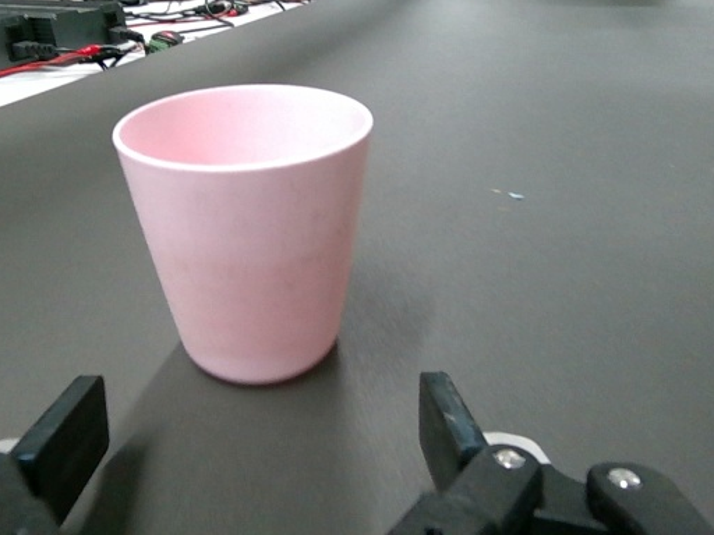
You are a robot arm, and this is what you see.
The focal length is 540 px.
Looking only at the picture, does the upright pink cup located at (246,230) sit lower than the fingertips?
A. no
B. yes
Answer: A
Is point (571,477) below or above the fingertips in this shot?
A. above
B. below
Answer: B
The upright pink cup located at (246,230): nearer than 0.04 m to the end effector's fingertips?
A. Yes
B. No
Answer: B
